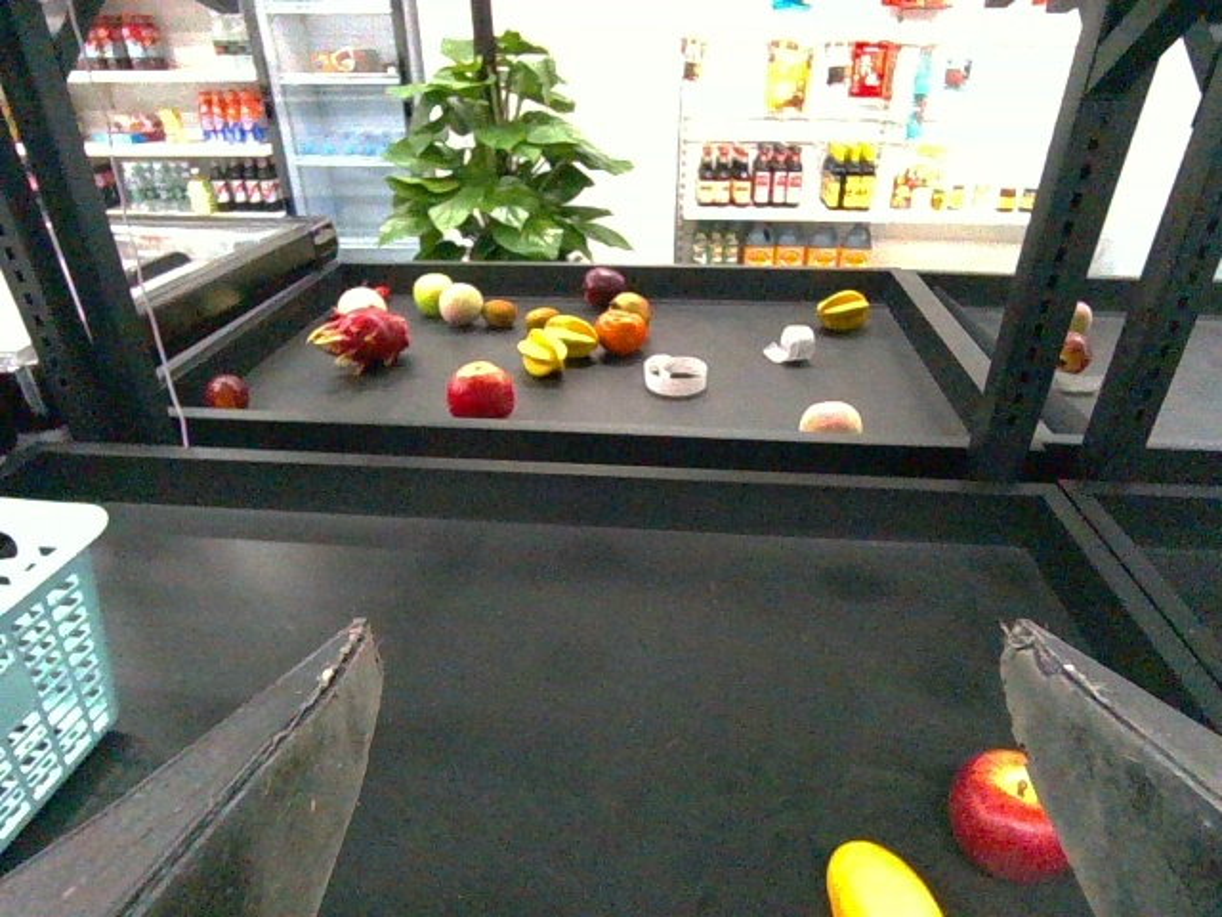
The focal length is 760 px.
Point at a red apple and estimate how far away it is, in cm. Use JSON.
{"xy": [997, 812], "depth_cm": 49.5}
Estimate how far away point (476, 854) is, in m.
0.531
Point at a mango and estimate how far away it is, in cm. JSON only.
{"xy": [883, 883], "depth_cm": 46.5}
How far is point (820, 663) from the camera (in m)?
0.681
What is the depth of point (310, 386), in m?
1.210
